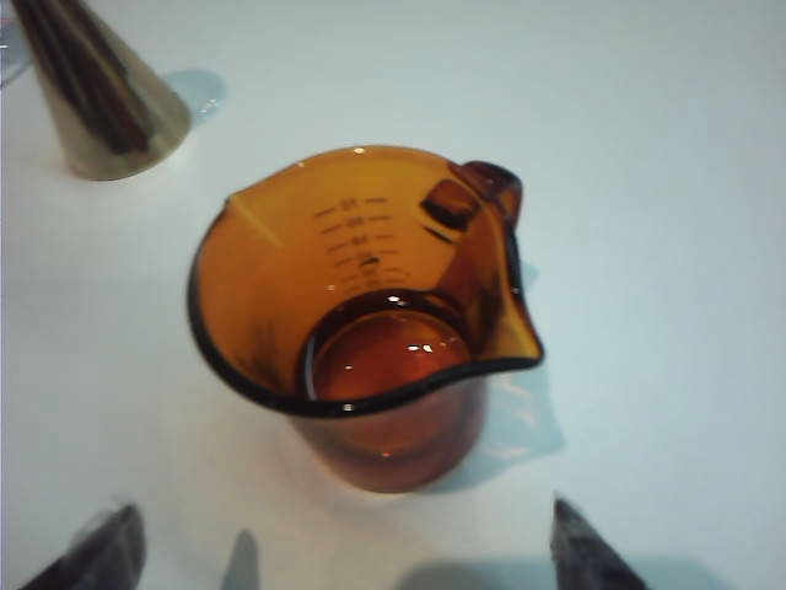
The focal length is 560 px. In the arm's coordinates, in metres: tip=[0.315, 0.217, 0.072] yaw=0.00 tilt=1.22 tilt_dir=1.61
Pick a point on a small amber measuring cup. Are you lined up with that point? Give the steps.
Small amber measuring cup: at (367, 321)
Spot straight below the gripper: (382, 567)
Gap right in the picture ≈ -0.004 m
Gap up in the picture ≈ 0.057 m
Picture right, in the arm's axes = (cos(yaw), sin(yaw)) = (cos(0.00), sin(0.00)) = (1.000, 0.000)
Picture up, in the arm's axes = (-sin(yaw), cos(yaw)) = (0.000, 1.000)
Move = gap right × picture right + gap up × picture up = -0.004 × (1.000, 0.000) + 0.057 × (0.000, 1.000) = (-0.004, 0.057) m
Target = tip + move = (0.315, 0.217) + (-0.004, 0.057) = (0.311, 0.274) m
Distance to move = √((-0.004)² + 0.057²) = 0.057 m
Lined up (within 0.02 m)? 0.057 ≥ 0.02, so no
